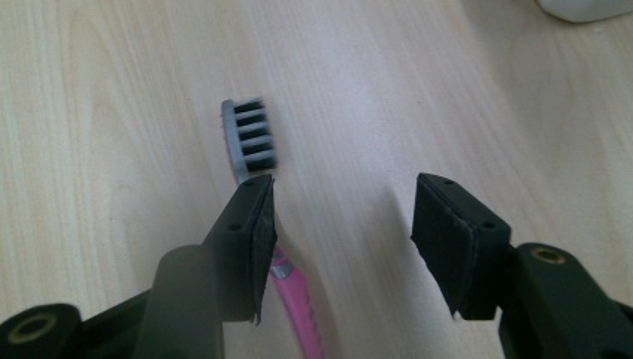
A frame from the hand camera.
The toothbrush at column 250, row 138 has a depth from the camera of 12.4cm.
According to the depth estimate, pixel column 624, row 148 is 12.9cm from the camera.
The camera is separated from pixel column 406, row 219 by 12.7cm.
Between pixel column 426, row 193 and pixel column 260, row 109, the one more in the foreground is pixel column 426, row 193.
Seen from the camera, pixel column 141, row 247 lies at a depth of 12.6cm.
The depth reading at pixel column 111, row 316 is 6.0cm.
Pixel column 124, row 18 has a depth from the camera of 14.1cm.
